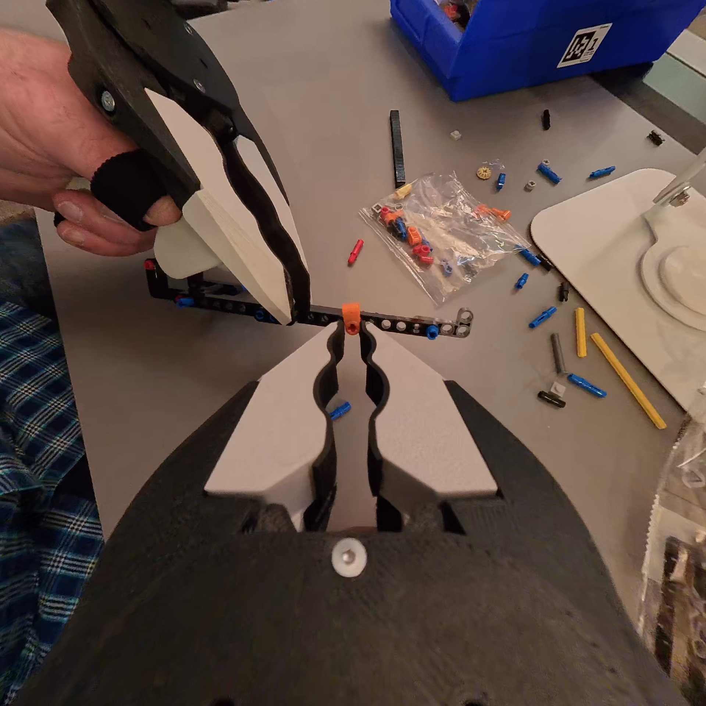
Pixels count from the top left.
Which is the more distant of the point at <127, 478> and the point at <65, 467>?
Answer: In terms of distance to the camera, between the point at <127, 478> and the point at <65, 467> the larger belongs to the point at <65, 467>.
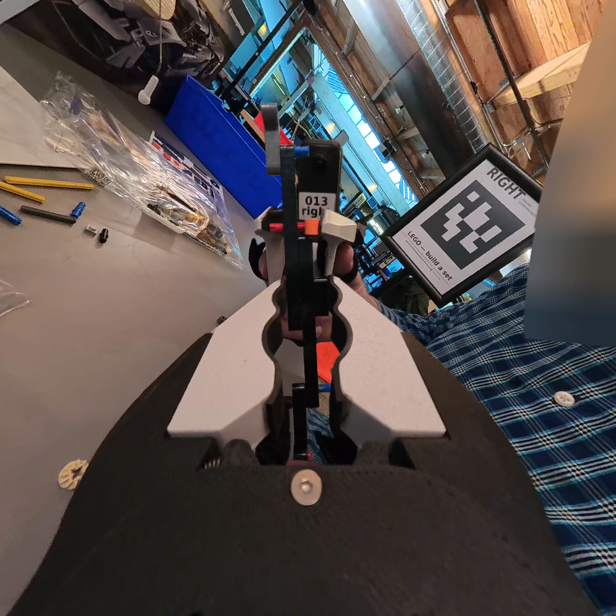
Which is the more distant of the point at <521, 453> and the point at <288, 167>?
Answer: In terms of distance to the camera, between the point at <521, 453> and the point at <288, 167> the larger belongs to the point at <521, 453>.
